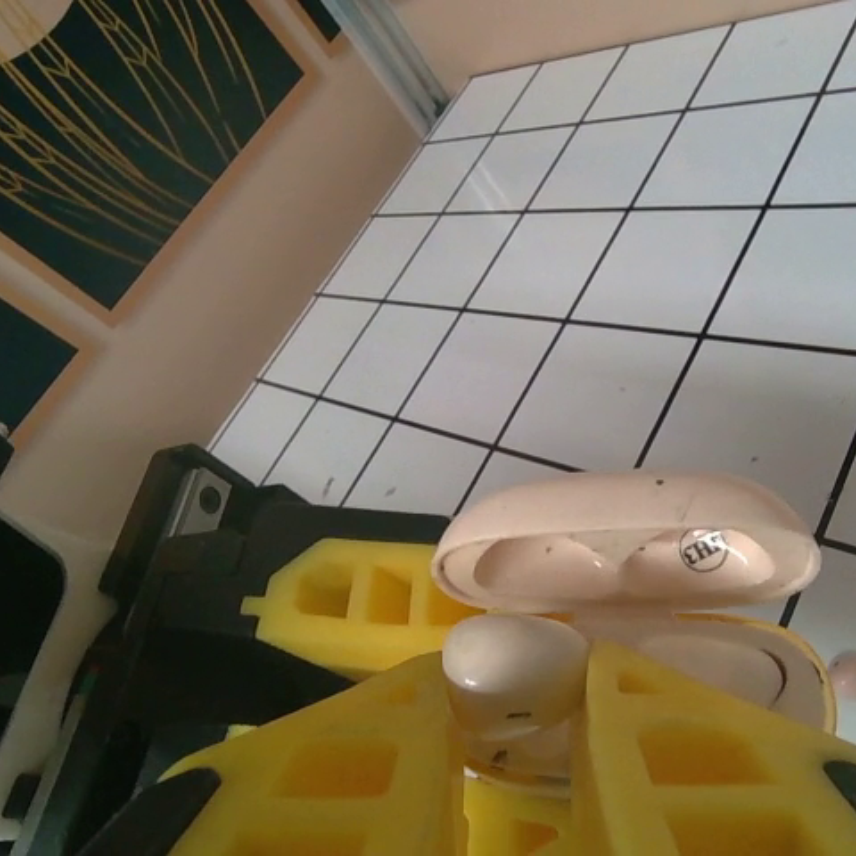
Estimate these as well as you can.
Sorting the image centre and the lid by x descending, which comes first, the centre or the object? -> The object
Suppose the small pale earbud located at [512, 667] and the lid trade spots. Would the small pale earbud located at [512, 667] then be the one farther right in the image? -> Yes
